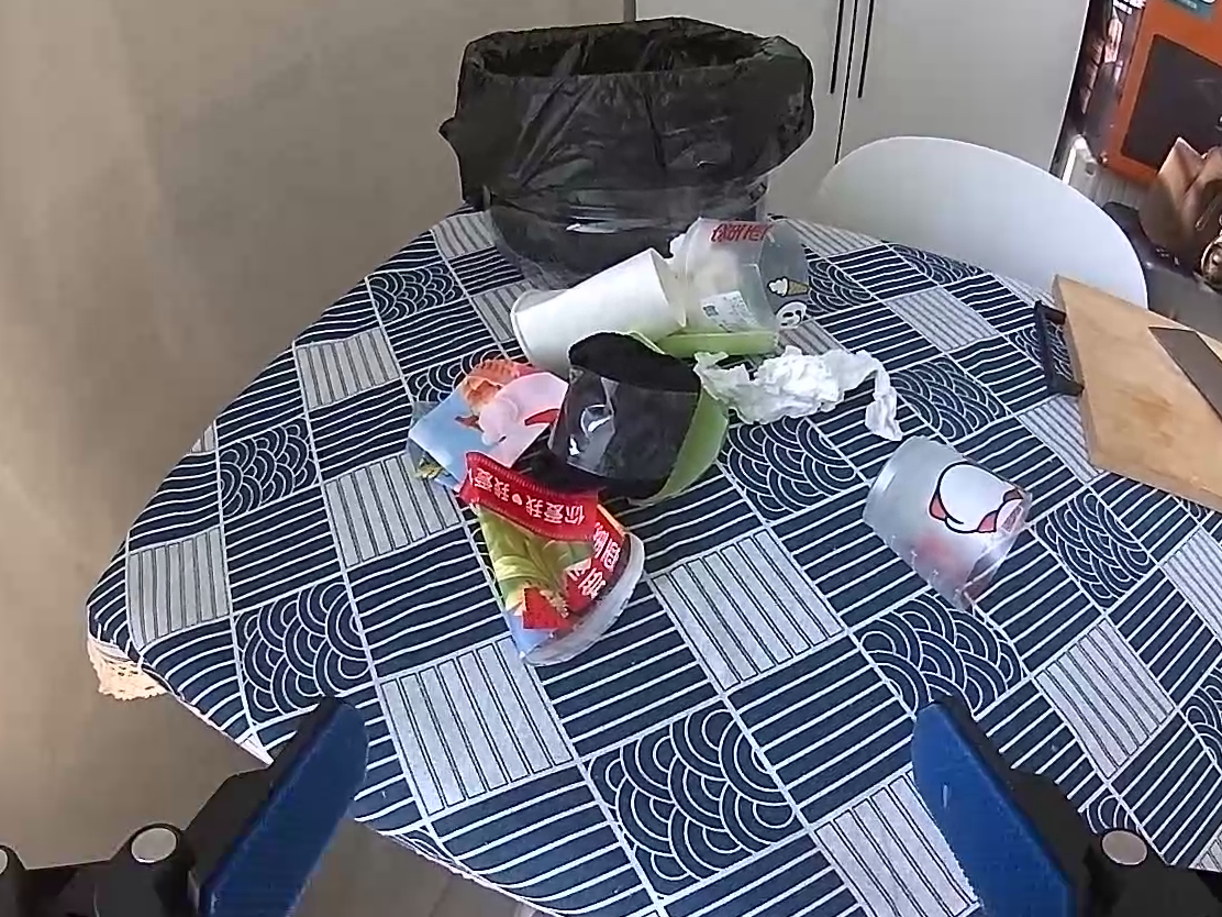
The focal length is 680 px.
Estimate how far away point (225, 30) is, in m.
0.441
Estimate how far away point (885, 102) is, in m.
1.223
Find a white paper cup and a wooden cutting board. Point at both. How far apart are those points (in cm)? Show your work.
White paper cup: at (628, 296), depth ~ 37.8 cm
Wooden cutting board: at (1153, 430), depth ~ 39.8 cm
Difference in the image plane ~ 39.8 cm
Depth difference = 39.8 - 37.8 = 2.0 cm
Total distance = sqrt(difference in the image plane**2 + depth difference**2) = sqrt(39.8**2 + 2.0**2) = 39.9 cm
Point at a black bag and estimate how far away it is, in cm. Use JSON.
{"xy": [591, 137], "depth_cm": 37.0}
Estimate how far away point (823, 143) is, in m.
1.357
